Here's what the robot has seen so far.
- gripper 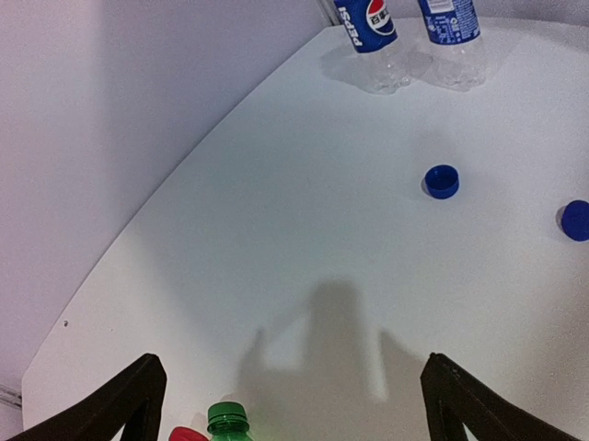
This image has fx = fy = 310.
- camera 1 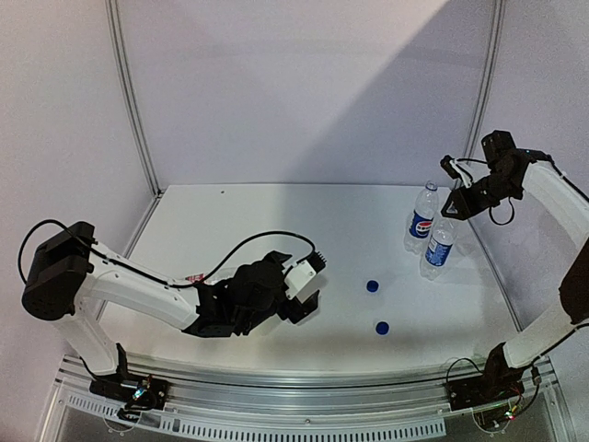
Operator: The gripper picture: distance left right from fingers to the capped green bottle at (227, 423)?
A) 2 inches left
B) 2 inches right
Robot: A
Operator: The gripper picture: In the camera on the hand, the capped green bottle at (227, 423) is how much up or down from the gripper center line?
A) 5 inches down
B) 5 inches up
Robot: A
